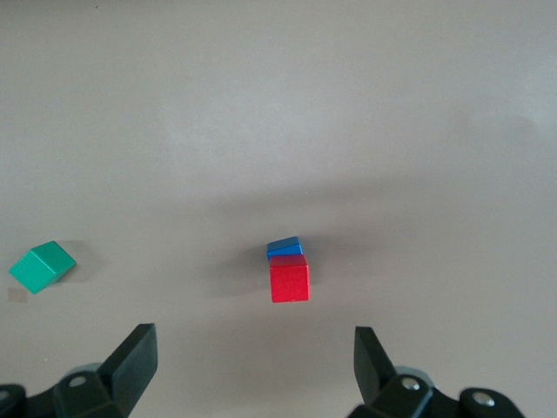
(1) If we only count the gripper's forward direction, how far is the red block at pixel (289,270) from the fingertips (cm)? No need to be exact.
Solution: 26 cm ahead.
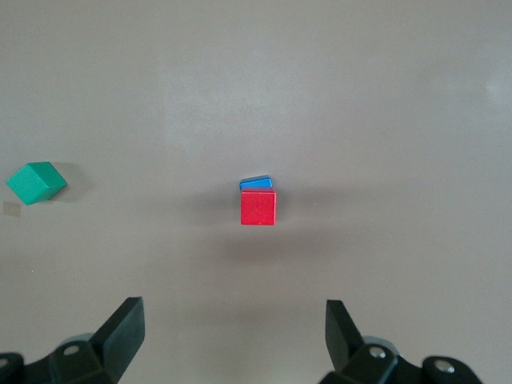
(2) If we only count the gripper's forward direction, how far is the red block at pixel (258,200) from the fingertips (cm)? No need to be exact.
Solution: 28 cm ahead.
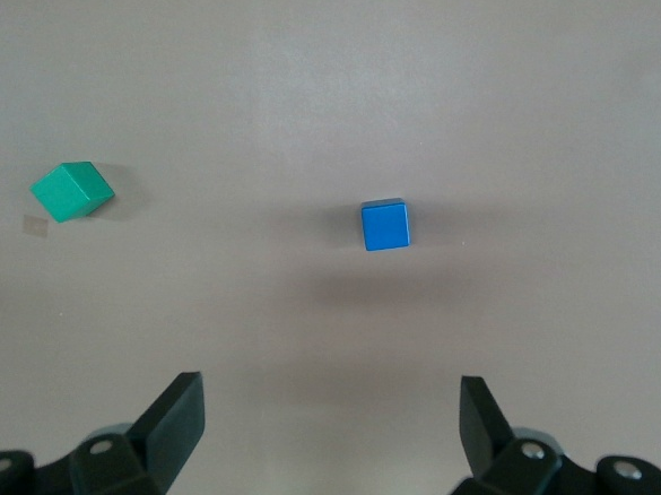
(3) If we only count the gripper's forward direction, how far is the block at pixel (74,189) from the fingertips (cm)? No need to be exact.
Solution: 32 cm ahead.
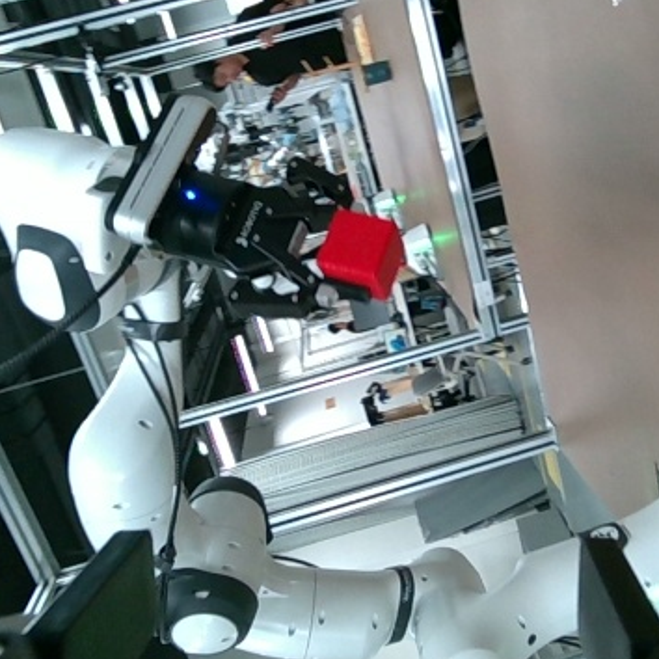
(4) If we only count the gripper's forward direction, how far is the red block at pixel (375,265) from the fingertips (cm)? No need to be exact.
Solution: 37 cm ahead.
